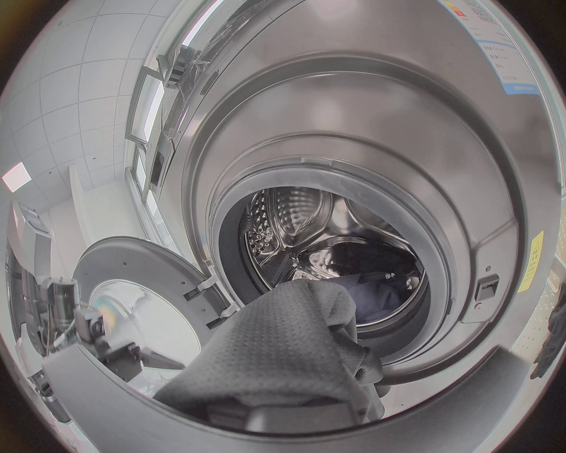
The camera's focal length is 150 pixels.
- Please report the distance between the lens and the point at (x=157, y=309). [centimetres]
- About 21.4 cm.
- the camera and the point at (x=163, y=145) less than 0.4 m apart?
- Yes.
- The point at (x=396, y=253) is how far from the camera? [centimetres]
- About 36.1 cm.
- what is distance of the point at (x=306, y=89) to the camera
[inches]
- About 3.1 in.
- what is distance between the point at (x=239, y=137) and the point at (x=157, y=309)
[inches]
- About 12.7 in.
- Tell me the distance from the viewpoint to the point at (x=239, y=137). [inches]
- About 5.0 in.
